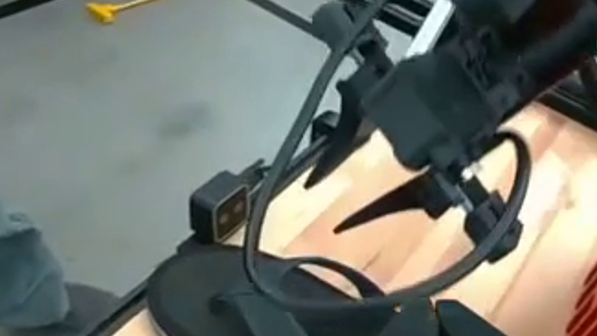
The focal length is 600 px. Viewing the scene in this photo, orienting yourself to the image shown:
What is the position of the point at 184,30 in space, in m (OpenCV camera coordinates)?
(-0.380, -0.465, 2.142)

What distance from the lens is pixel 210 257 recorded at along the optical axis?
1.591 ft

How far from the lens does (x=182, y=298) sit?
0.46 metres

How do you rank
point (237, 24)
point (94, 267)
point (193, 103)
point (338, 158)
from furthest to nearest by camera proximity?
point (237, 24), point (193, 103), point (94, 267), point (338, 158)

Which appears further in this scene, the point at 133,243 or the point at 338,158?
the point at 133,243

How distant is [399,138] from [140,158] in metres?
1.45

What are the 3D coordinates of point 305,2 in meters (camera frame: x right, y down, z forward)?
(0.037, -0.638, 2.388)

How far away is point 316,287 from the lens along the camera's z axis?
0.49 m

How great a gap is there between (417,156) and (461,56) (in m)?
0.07

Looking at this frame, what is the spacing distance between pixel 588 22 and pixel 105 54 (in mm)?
1875

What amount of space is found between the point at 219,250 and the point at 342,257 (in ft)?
0.36

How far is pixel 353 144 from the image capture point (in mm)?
379

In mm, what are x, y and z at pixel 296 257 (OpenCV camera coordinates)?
(-1, 78, 510)

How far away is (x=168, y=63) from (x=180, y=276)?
5.284 feet

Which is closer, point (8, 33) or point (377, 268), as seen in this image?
point (377, 268)

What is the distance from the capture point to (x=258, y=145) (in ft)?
5.76

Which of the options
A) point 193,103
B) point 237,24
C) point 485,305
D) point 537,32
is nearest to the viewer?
point 537,32

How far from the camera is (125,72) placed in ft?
6.36

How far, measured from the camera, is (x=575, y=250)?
0.56 metres

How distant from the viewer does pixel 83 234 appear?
1.47 meters

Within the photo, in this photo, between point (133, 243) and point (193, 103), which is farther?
point (193, 103)

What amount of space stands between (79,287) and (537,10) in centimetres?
126.7

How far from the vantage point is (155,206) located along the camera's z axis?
1.55m
